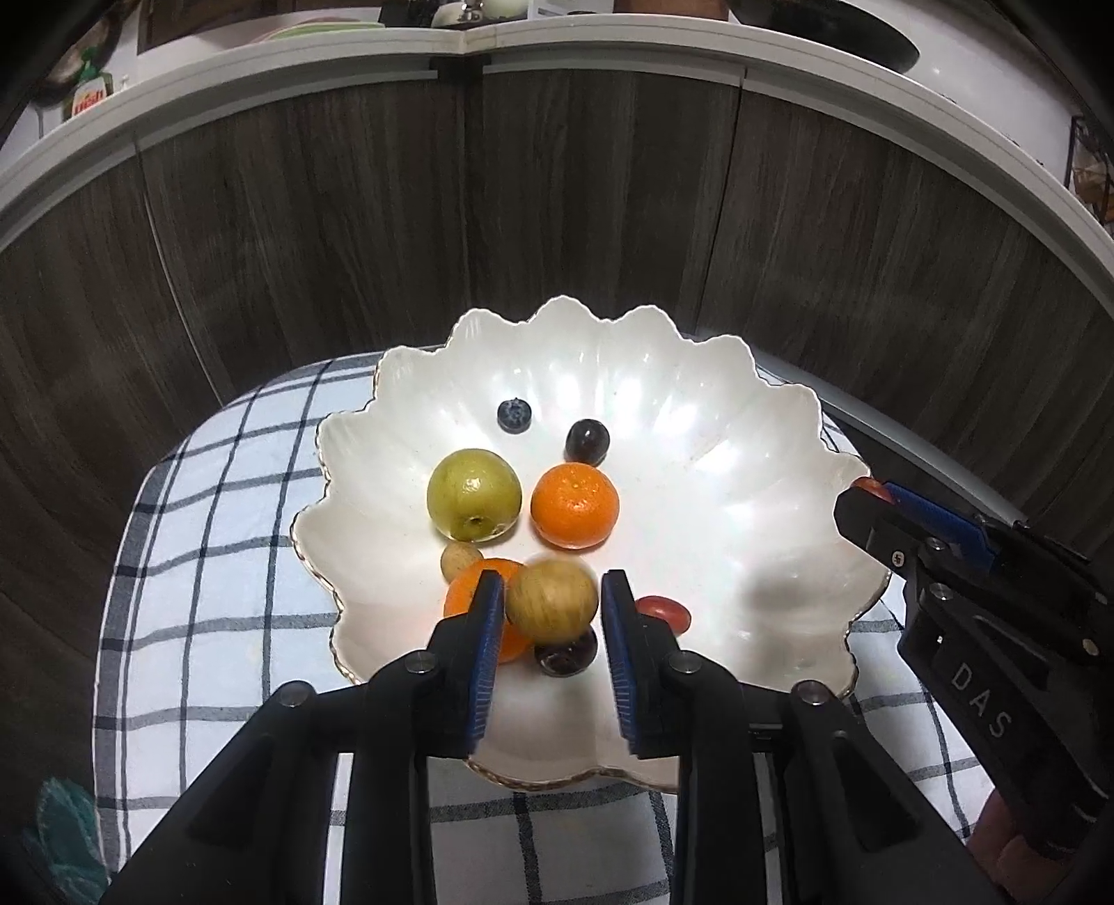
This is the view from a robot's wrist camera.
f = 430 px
With view-space z negative in front of the camera, would the round brown fruit located at (551, 603) or the green fruit located at (474, 493) have a z of greater magnitude? Answer the round brown fruit located at (551, 603) or the green fruit located at (474, 493). Answer: the green fruit
If you pan a magnifier downward starting at the photo's top edge, which of the round brown fruit located at (551, 603) or the blueberry does it pass over first? Answer: the blueberry
Looking at a transparency of this image from the side where it reads correctly, is the blue-checked cloth located at (209, 557) to the right or left? Answer: left
